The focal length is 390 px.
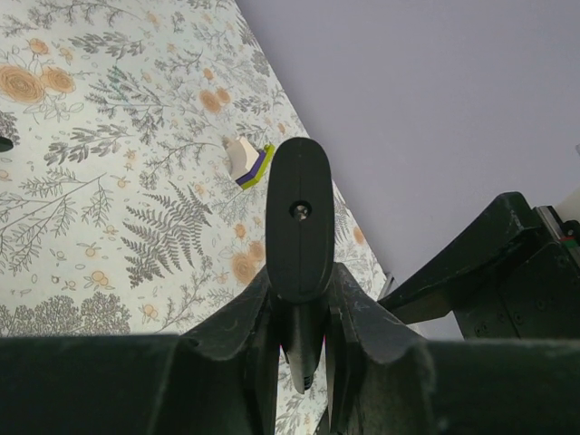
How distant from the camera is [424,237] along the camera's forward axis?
818 millimetres

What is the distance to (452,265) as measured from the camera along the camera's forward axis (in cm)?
19.1

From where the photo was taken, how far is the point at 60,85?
42.2 cm

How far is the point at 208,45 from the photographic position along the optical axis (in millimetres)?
661

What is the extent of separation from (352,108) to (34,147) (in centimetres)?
56.9

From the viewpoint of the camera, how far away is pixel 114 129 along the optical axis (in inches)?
17.92

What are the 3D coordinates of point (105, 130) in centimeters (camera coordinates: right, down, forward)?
(-20.4, -9.6, 44.5)

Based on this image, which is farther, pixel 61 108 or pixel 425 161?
pixel 425 161

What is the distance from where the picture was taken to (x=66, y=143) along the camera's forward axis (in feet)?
1.325

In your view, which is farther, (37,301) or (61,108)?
(61,108)

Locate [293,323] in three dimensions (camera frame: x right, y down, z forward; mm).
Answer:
(1, 25, 92)

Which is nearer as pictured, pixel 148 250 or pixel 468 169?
pixel 148 250

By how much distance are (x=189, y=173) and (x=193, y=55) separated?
0.220 meters

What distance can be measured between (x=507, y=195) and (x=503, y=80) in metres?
0.596

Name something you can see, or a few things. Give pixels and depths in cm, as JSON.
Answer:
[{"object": "remote control", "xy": [299, 222], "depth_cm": 8.5}]

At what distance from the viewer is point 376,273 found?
2.742ft

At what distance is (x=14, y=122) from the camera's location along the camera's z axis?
373 millimetres

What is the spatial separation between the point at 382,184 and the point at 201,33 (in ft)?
1.459
